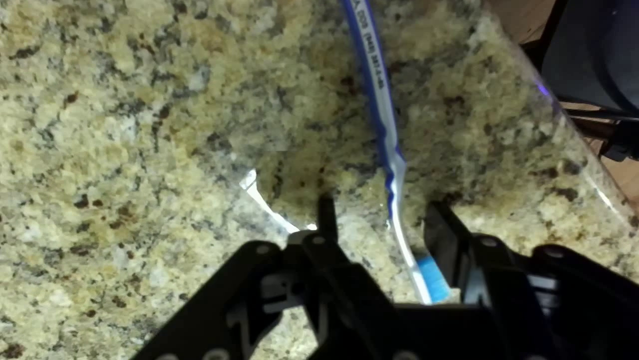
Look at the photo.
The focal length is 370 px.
Quick one: depth of the point at column 597, row 159?
A) 107 mm B) 241 mm C) 160 mm
C)

Quick one: depth of the point at column 157, row 109?
A) 328 mm B) 152 mm C) 706 mm
B)

Quick one: depth of the point at column 247, row 113?
A) 153 mm B) 269 mm
A)

Quick one: depth of the point at column 592, row 43?
A) 721 mm B) 252 mm C) 426 mm
B)

Quick one: depth of the point at column 214, row 337?
A) 83 mm B) 173 mm C) 760 mm D) 363 mm
A)

Quick one: depth of the point at column 387, row 53?
A) 146 mm B) 276 mm
A)

How far does the point at column 325, row 268 lie from the point of view of this shot?
A) 65 mm B) 167 mm C) 105 mm
C)

